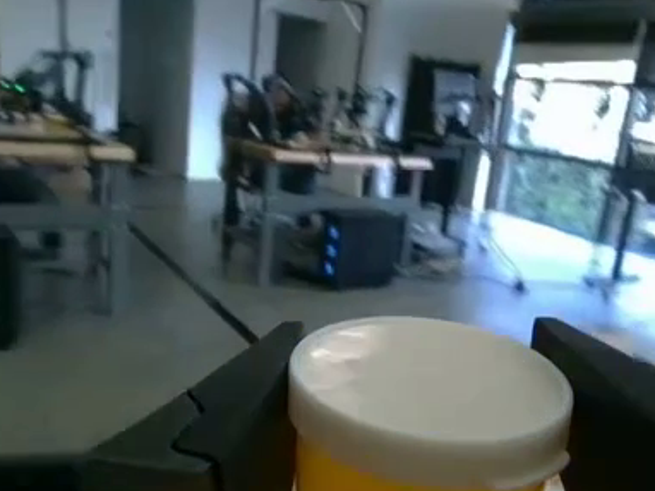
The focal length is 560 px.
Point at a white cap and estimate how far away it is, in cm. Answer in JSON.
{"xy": [432, 387], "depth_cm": 8.0}
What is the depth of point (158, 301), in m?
2.918
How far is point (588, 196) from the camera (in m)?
4.600
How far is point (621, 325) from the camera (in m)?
3.414
